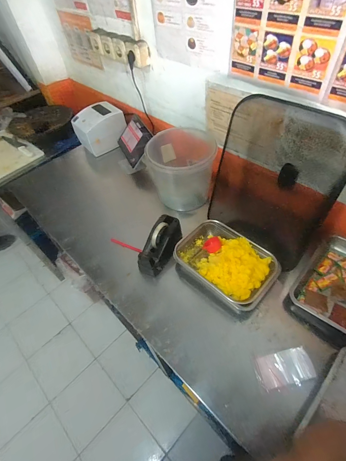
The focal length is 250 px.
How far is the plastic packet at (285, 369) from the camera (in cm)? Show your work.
Edge pixels: (256, 377), (312, 361)
Real size ~ 14.5 cm
Size in the image = sqrt((312 - 256)**2 + (377 - 361)**2) = 58 px
Depth = focal length * real size / size in the image = 250 * 14.5 / 58 = 62.5 cm
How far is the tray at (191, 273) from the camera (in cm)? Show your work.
Edge pixels: (182, 238), (263, 298)
Real size ~ 32.8 cm
Size in the image = sqrt((263 - 182)**2 + (298 - 238)**2) = 101 px
Depth = focal length * real size / size in the image = 250 * 32.8 / 101 = 81.2 cm
